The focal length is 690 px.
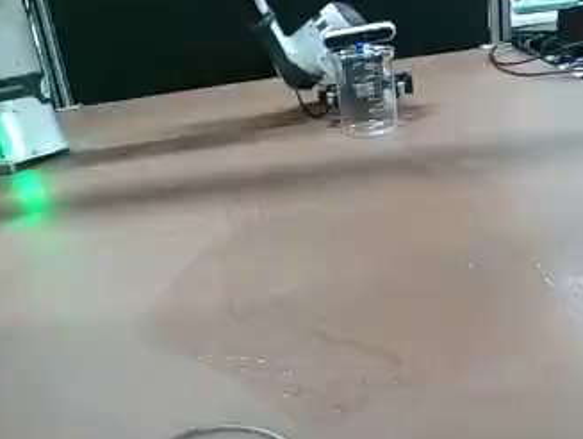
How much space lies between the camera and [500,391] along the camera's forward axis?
39.4cm

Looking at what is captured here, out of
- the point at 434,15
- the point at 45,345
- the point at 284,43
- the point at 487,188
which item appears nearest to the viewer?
the point at 45,345

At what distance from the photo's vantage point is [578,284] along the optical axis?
1.667 feet

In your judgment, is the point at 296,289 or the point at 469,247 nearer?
the point at 296,289

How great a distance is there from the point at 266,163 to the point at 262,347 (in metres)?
0.535

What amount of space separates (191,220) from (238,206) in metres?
0.061

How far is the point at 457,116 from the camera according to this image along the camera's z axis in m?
1.109

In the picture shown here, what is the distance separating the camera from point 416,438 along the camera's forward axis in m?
0.365

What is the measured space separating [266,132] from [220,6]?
0.762 m

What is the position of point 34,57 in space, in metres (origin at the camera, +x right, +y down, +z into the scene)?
(-0.447, -0.279, 1.208)

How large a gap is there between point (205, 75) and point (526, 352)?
5.157 ft

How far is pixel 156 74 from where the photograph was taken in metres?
1.890

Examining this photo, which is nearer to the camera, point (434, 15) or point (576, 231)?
point (576, 231)

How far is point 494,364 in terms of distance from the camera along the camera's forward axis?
421 mm

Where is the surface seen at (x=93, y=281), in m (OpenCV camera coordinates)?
(-0.188, 0.059, 0.646)

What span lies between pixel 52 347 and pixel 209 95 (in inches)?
50.47

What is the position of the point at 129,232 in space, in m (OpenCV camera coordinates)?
(-0.184, 0.016, 0.777)

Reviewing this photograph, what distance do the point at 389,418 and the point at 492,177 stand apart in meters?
0.466

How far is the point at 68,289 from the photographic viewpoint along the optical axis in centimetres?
63.5

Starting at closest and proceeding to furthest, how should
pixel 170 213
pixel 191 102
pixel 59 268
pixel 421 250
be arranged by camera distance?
pixel 421 250 → pixel 59 268 → pixel 170 213 → pixel 191 102

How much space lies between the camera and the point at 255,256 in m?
0.651

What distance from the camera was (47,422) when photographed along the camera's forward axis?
0.426 metres

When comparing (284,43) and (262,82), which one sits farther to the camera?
(262,82)
